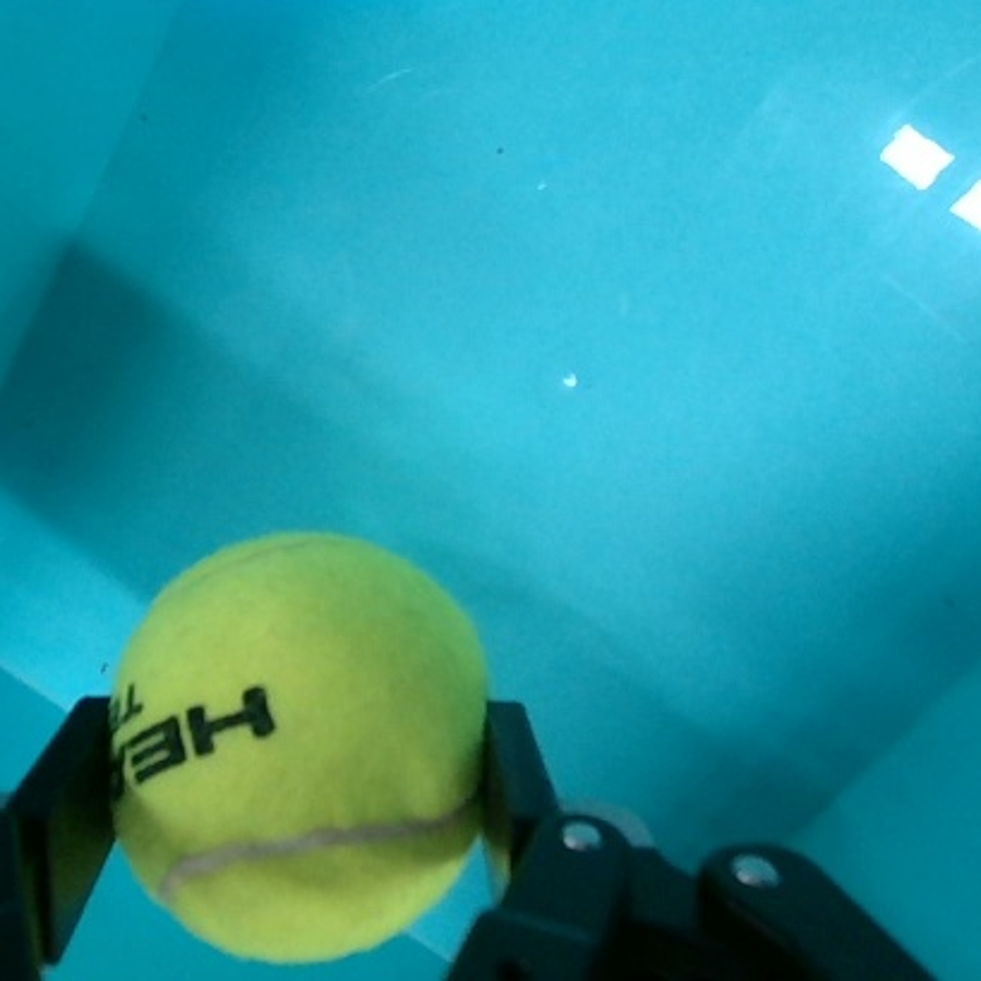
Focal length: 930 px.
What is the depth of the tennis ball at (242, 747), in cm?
13.7
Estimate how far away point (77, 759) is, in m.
0.13
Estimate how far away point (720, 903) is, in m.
0.10
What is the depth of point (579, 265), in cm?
19.1
